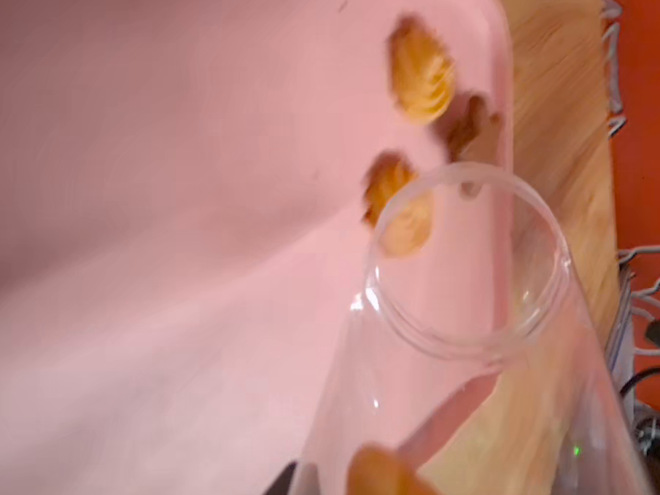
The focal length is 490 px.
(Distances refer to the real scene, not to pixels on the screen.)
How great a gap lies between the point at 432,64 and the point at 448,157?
5.4cm

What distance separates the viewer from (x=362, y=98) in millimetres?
203

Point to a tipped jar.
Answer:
(512,378)

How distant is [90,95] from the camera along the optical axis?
135 mm

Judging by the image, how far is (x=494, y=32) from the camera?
0.270 meters

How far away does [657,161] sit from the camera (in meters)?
0.583

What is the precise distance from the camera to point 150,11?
0.466 ft

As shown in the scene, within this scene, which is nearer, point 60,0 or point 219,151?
point 60,0

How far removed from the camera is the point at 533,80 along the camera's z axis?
1.129 feet

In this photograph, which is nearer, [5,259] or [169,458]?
[5,259]

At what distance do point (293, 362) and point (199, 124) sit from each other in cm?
8.4

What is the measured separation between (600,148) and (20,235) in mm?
540

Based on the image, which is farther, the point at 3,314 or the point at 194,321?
the point at 194,321

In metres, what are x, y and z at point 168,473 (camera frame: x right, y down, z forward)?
(-0.042, 0.059, 0.160)

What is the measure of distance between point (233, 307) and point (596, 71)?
48.0cm

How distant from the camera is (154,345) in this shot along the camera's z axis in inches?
6.02

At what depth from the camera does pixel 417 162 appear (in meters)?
0.234

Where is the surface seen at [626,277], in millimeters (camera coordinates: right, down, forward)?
(456, 47, 677)
